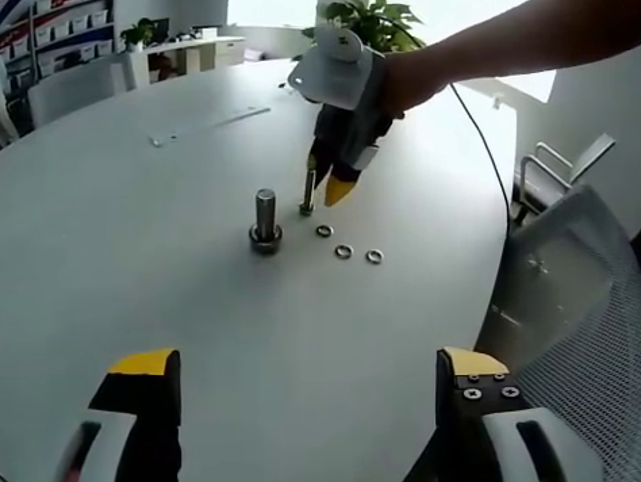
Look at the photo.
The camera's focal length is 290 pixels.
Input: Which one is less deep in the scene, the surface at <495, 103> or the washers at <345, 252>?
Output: I'd say the washers at <345, 252>.
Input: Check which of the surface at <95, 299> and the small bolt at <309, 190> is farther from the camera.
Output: That would be the small bolt at <309, 190>.
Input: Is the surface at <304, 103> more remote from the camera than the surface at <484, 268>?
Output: Yes
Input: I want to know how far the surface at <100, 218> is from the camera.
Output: Maybe 29.3cm.
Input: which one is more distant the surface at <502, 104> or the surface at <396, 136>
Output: Looks like the surface at <502, 104>.
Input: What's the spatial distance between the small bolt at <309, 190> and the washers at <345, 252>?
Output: ~8.9cm
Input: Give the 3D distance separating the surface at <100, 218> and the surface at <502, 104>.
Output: 207.3cm
